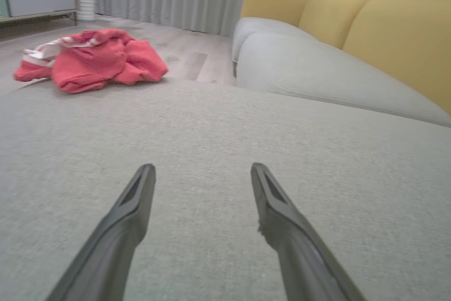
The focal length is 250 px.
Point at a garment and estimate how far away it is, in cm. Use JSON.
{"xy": [93, 58], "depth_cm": 34.3}
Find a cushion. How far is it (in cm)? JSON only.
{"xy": [289, 66], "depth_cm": 76.8}
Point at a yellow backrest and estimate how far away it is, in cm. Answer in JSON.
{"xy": [441, 40], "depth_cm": 80.3}
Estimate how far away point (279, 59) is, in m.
0.85
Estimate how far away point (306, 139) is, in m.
0.29
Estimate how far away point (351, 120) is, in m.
0.37
